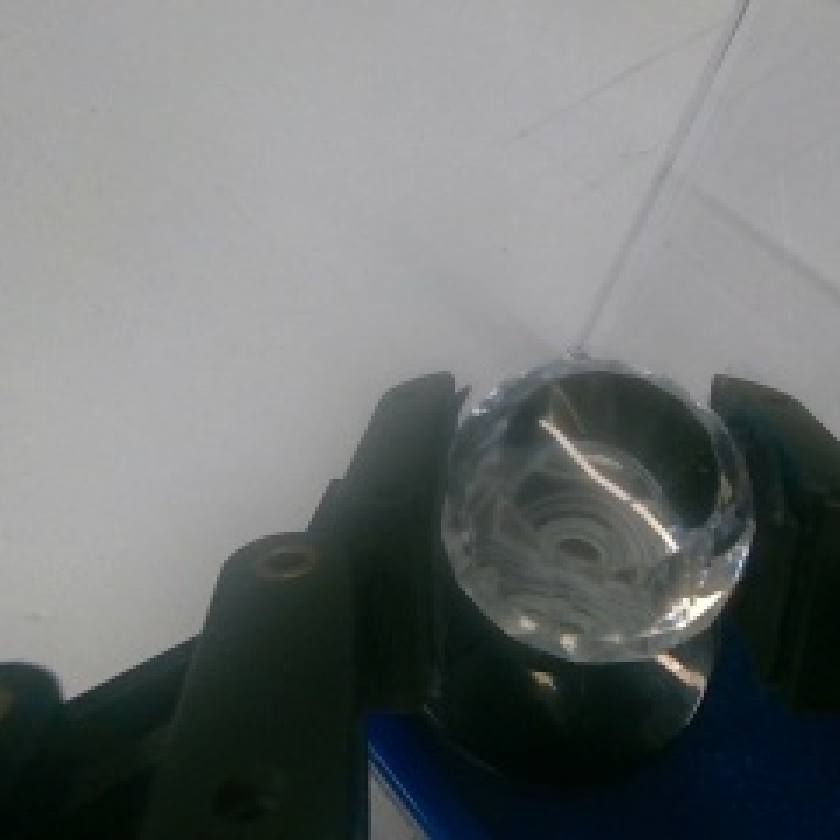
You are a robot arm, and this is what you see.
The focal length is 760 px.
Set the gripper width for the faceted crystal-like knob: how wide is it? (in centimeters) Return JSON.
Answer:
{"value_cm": 3.5}
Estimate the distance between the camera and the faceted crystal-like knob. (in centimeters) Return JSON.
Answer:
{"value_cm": 8.7}
